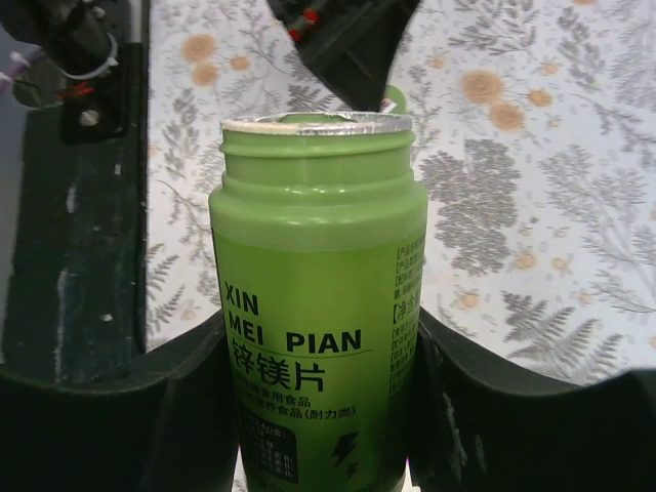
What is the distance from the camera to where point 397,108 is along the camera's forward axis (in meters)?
0.370

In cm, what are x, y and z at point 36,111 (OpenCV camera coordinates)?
(-31.7, -15.1, 43.2)

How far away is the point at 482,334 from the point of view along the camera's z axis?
12.32 inches

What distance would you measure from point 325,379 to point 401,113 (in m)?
0.330

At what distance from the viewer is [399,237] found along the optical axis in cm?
7.8

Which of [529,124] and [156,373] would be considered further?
[529,124]

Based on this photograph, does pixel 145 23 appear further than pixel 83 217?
Yes

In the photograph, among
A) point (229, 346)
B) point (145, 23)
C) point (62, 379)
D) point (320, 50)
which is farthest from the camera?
point (145, 23)

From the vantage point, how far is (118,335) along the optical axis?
343mm

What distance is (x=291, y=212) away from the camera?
72 millimetres

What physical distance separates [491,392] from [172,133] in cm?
41.3

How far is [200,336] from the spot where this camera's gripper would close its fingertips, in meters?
0.058

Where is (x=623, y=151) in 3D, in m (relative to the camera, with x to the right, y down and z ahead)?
(0.262, -0.088, 0.353)

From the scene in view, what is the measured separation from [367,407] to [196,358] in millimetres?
39

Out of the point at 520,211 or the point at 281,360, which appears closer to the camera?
the point at 281,360

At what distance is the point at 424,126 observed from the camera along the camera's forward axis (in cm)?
38.0

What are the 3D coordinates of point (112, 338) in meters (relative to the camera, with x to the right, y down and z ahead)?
(-0.185, 0.076, 0.342)

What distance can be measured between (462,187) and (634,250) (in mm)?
145

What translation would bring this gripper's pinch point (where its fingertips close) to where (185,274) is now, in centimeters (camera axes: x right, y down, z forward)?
(-12.4, 0.2, 20.4)

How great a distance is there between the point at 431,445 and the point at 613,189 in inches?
13.63

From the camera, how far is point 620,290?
0.314m

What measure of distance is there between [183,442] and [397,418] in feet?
0.164

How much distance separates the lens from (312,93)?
404 millimetres

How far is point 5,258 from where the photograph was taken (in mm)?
375

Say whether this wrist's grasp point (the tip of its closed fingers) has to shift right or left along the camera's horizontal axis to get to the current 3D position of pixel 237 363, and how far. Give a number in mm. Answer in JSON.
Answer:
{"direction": "left", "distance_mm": 20}

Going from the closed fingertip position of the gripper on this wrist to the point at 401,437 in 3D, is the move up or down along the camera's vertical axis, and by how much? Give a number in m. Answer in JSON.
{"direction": "down", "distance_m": 0.029}

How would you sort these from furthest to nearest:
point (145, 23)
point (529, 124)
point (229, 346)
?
1. point (145, 23)
2. point (529, 124)
3. point (229, 346)
